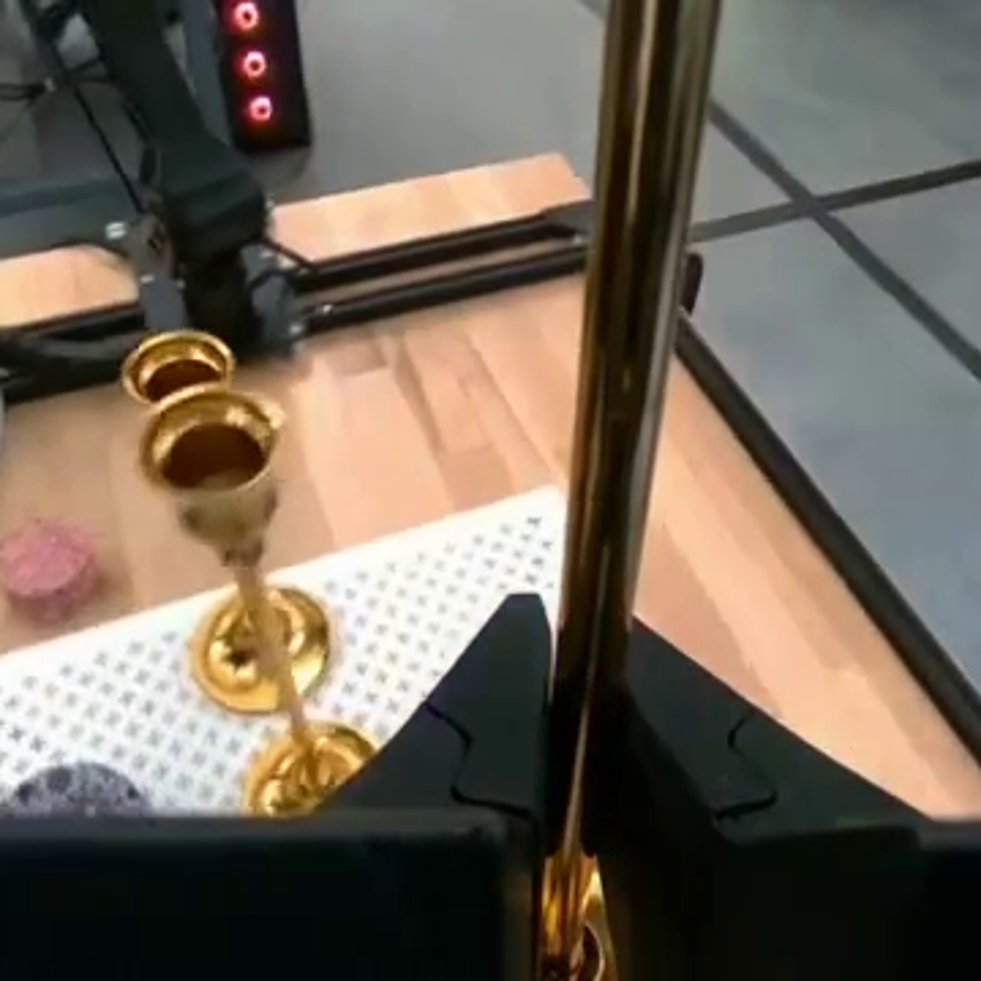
(1) Reading the photo right to left like a line of Arabic text, do you come to the pink mottled disc after or before the photo's centre? Format: JSON
Solution: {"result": "after"}
(2) If this photo were cropped to just its left half, would most of the pink mottled disc survive the crop? Format: JSON
Solution: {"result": "yes"}
